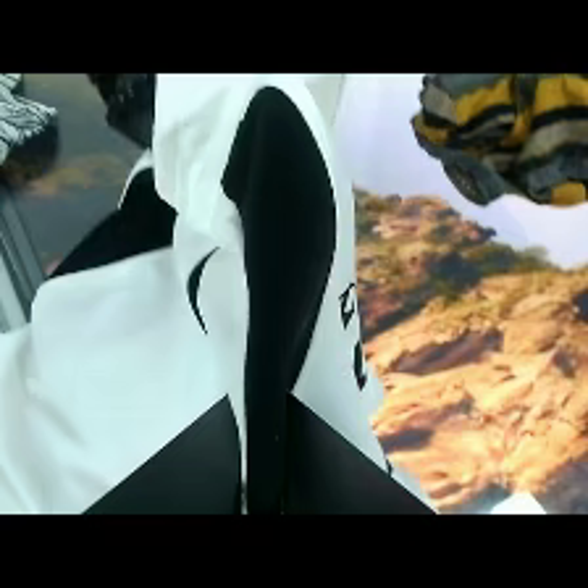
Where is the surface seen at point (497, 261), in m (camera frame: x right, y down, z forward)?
(0.222, -0.060, 0.553)

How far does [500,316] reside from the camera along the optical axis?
20.43 inches

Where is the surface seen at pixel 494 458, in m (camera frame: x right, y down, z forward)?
(0.179, 0.098, 0.450)

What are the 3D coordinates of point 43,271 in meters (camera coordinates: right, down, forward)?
(-0.204, -0.053, 0.582)

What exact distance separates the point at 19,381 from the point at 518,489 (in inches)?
15.69

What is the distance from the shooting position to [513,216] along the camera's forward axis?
57.9 centimetres

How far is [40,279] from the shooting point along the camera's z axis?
576 mm

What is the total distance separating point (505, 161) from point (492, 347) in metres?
0.207

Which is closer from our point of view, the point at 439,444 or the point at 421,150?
the point at 439,444

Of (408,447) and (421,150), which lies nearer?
(408,447)

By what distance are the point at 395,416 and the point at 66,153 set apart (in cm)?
45.9

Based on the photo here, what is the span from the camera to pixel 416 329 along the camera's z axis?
515mm

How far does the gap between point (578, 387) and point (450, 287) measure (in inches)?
5.18

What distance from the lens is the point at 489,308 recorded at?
0.524m

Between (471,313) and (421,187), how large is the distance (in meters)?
0.156

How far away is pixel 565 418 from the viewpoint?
46.2 cm

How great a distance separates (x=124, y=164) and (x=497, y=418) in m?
0.453

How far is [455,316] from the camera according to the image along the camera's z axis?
0.522 m

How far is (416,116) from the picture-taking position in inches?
25.52

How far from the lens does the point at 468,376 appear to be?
1.601 ft
